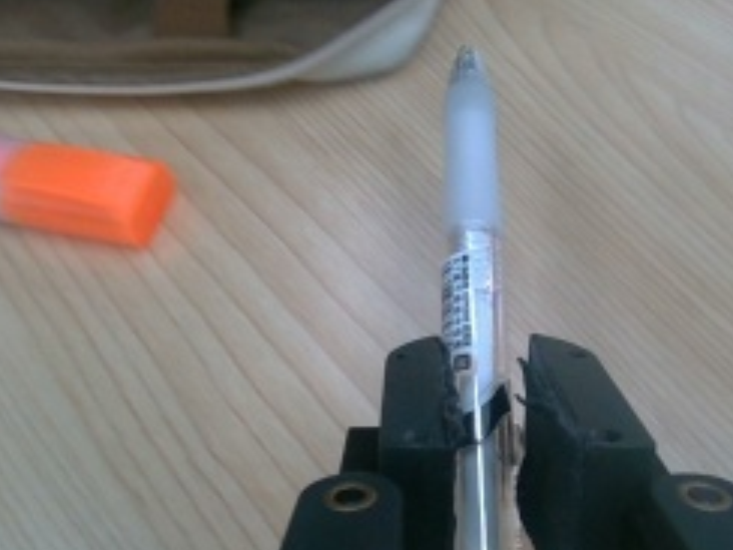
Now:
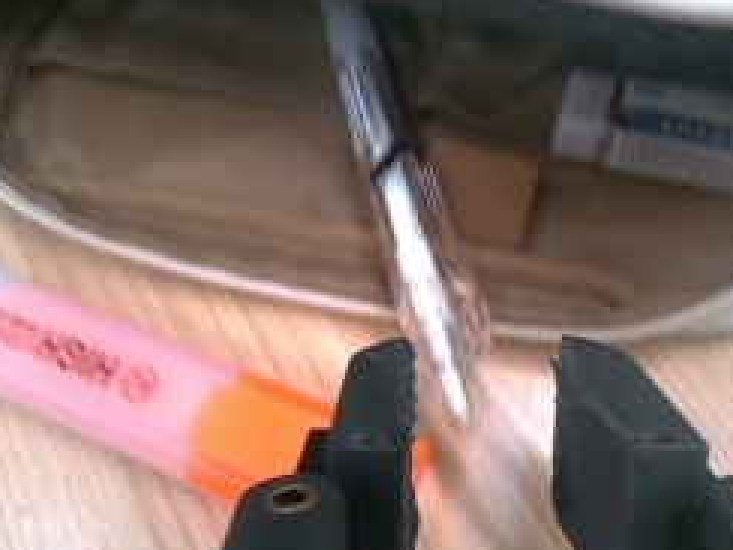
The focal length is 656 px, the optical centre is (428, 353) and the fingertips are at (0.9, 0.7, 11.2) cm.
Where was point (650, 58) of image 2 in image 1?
out of view
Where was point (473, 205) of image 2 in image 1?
[169, 9]
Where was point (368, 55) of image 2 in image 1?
out of view
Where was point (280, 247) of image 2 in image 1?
[67, 65]
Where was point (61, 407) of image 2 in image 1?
out of view
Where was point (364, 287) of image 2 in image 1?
[125, 78]
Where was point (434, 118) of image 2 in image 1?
out of view
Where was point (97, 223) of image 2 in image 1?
out of view
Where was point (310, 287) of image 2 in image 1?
[85, 83]
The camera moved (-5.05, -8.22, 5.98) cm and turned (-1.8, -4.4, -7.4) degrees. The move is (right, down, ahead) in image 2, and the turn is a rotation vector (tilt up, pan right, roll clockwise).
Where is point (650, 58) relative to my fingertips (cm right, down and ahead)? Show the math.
Match in image 1: out of view, so can't triangulate
Depth ≈ 13.8 cm
Right of the camera = (x - centre x) * depth / focal length = (650 - 428) * 13.8 / 656 = 4.7 cm
Down from the camera = (y - centre y) * depth / focal length = (58 - 353) * 13.8 / 656 = -6.2 cm
Offset = (right, down, depth) - fingertips = (4.7, -6.2, 13.8) - (0.9, 0.7, 11.2) = (3.8, -6.9, 2.6) cm
Between the fingers? no
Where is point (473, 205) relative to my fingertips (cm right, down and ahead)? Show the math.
Match in image 1: (169, 9)
Lens distortion: small
With the camera's turn undone = (169, 9) rotated by (1.8, 4.4, 7.4) degrees = (268, -36)
Shift in y = -36 - 205 = -241 px
Pixels from centre = -36 - 353 = -389 px
Depth = (focal length * move down - pixels from centre * move ahead) / shift = (656 * (-8.22) - (-389) * 5.98) / (-241) = (-5392.32 - (-2326.22)) / (-241) = -3066.1 / (-241) = 12.7 cm
Right of the camera = (x - centre x) * depth / focal length = (473 - 428) * 12.7 / 656 = 0.9 cm
Down from the camera = (y - centre y) * depth / focal length = (205 - 353) * 12.7 / 656 = -2.9 cm
Offset = (right, down, depth) - fingertips = (0.9, -2.9, 12.7) - (0.9, 0.7, 11.2) = (0.0, -3.6, 1.5) cm
Between the fingers? no
